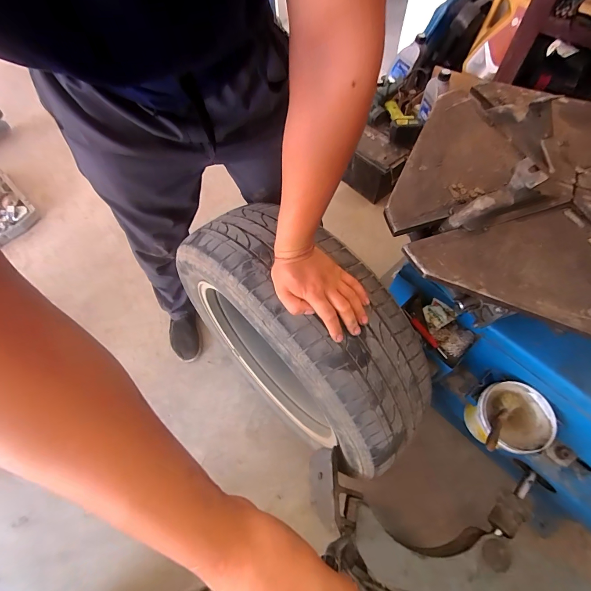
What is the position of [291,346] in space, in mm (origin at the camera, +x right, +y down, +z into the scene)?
(-6, 75, 458)

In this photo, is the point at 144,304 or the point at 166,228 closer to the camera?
the point at 166,228

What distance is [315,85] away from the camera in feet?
0.940

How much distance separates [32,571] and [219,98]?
1.243 meters

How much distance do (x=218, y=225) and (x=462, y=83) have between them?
1.374m

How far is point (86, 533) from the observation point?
0.888 meters

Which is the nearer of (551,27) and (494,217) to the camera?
(494,217)

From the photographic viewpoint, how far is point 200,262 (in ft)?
1.827

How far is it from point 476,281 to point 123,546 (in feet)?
3.716

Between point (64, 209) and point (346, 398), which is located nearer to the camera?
point (346, 398)

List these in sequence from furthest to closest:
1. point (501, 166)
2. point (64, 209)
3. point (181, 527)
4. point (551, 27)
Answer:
1. point (64, 209)
2. point (551, 27)
3. point (501, 166)
4. point (181, 527)

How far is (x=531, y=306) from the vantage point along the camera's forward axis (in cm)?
39.9

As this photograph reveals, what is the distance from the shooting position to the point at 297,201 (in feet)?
1.305

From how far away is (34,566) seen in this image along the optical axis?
83.3 cm

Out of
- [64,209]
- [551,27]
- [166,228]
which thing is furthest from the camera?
[64,209]

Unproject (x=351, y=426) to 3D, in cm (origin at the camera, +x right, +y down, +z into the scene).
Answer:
(8.6, 19.9, 47.6)

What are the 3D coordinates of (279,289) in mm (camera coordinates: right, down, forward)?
(-23, -9, 456)

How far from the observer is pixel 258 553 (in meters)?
0.205

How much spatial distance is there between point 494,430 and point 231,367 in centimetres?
78.2

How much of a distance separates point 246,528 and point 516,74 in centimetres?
142.6

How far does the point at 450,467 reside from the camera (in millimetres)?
908

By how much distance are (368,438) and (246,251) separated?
35.6 cm

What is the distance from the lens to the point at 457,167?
516 millimetres
